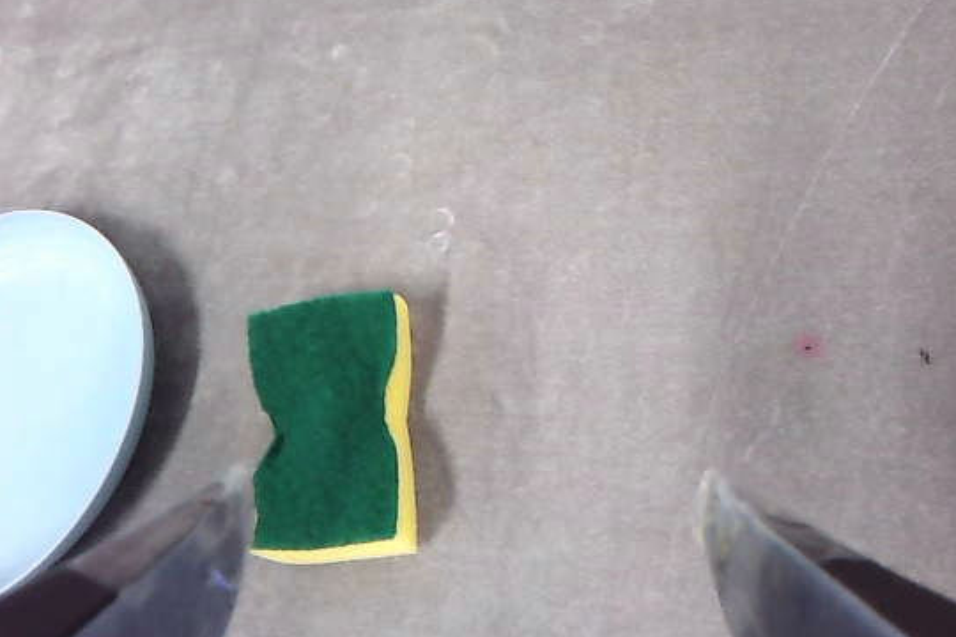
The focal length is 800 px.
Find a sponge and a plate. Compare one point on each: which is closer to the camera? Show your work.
Sponge: at (328, 423), depth ≈ 30.5 cm
Plate: at (6, 416), depth ≈ 39.5 cm
Depths: 30.5 < 39.5
Closer: sponge
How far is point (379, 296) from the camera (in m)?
0.31
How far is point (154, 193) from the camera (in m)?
0.42
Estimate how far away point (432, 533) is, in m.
0.31
